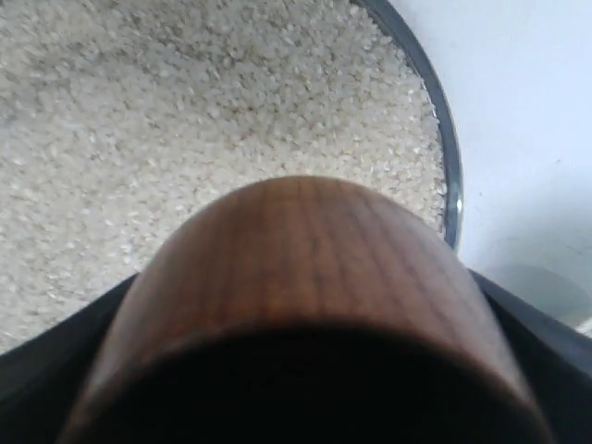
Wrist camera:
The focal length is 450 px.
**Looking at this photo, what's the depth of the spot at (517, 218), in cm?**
25.0 cm.

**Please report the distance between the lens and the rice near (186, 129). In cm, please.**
It's 19.3 cm away.

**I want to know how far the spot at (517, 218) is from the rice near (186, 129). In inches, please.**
Approximately 7.1 in.

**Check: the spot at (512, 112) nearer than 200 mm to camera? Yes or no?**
No

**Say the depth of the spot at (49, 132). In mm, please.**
186 mm or so.

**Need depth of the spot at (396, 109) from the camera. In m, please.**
About 0.201 m from the camera.

